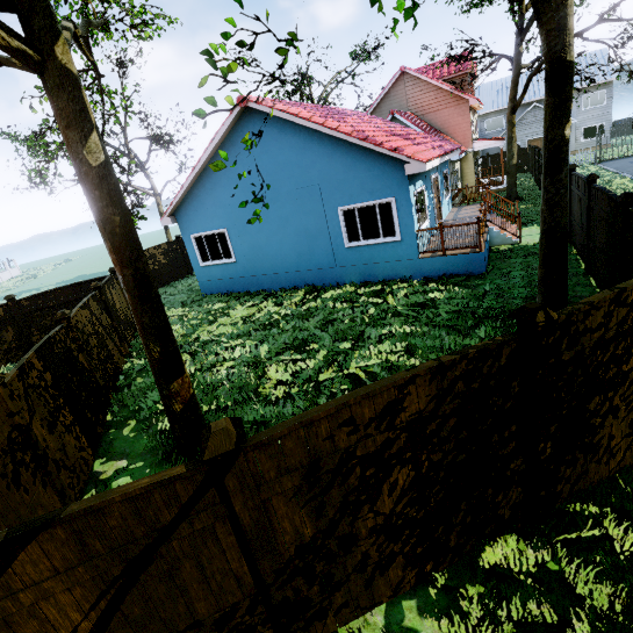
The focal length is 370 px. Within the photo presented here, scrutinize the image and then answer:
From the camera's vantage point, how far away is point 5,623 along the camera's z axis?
2.58 m

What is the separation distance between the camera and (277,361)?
9818mm

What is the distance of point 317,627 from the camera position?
3585 millimetres

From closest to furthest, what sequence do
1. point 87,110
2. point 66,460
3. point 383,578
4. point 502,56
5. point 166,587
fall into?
point 166,587, point 383,578, point 87,110, point 66,460, point 502,56

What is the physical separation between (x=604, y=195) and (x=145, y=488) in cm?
1006

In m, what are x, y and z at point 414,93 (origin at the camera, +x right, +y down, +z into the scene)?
(6.85, -15.71, 25.72)

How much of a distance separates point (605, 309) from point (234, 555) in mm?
4109

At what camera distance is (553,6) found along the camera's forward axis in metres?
6.29

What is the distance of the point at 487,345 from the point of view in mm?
3299

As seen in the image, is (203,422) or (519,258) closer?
(203,422)

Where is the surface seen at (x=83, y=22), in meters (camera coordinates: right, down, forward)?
(-4.63, -5.83, 7.27)

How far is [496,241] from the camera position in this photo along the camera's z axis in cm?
1431

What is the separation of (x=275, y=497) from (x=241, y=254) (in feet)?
43.6

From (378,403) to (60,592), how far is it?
104 inches

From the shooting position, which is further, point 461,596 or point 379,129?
point 379,129

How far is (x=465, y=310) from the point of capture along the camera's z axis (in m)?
9.59

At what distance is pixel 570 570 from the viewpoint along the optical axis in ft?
12.1

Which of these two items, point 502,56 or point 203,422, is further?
point 502,56

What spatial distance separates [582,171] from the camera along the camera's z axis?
2789 cm

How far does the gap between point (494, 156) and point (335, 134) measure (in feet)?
95.6

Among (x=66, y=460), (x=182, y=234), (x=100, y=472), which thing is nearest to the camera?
(x=66, y=460)

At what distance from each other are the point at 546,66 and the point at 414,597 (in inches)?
336

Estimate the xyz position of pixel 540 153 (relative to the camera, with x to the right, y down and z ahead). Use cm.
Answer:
(1356, -987, 2217)
